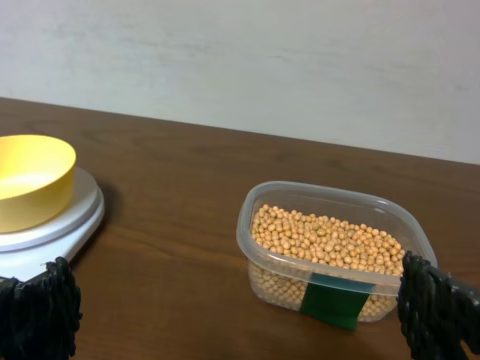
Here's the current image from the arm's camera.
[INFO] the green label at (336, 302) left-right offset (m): 0.08 to the right
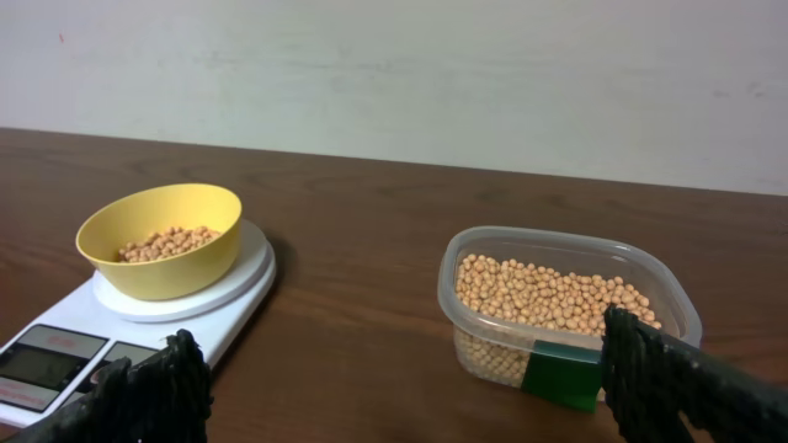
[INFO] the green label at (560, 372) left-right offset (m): 0.11 to the right
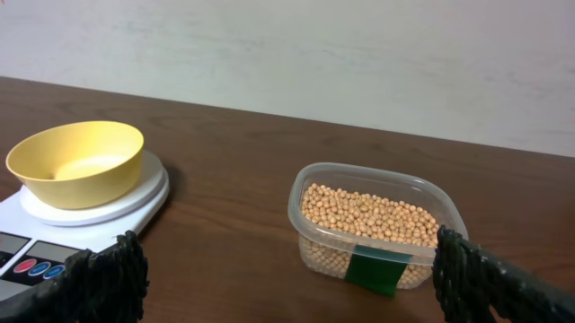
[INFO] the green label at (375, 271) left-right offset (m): 0.08 to the right
